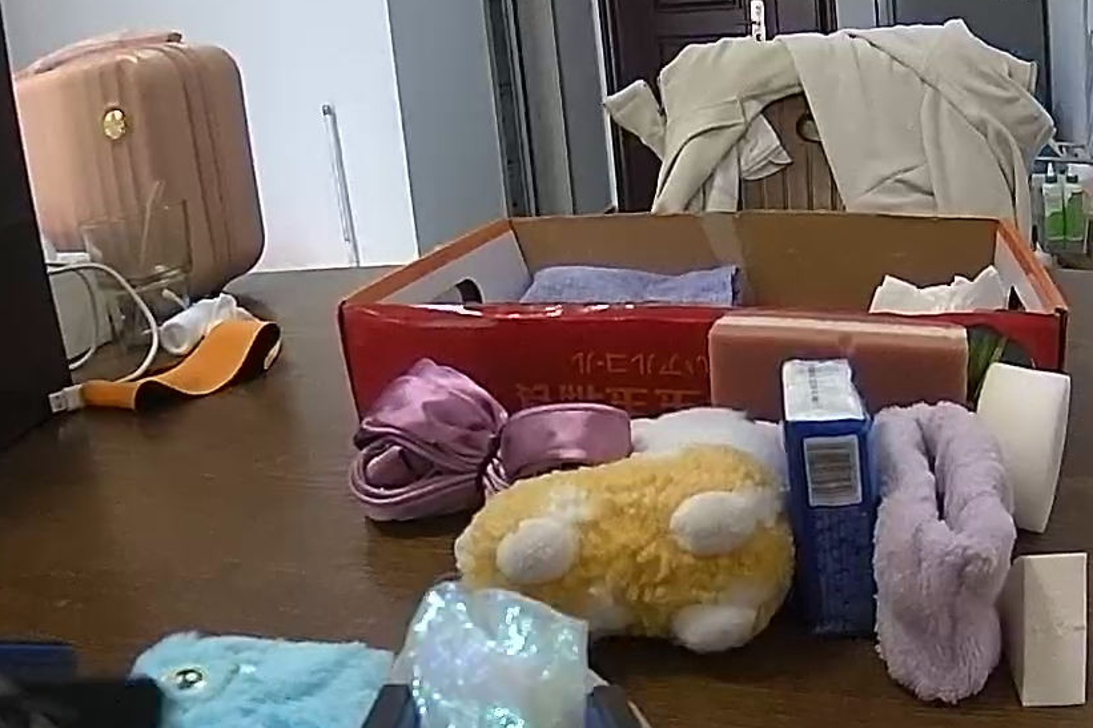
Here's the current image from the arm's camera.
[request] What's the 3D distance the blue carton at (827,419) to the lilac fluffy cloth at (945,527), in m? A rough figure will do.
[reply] It's about 0.05 m.
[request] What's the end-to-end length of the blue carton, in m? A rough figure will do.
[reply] It's about 0.09 m long.
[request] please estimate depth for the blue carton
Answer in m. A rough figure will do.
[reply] Roughly 0.27 m from the viewpoint.
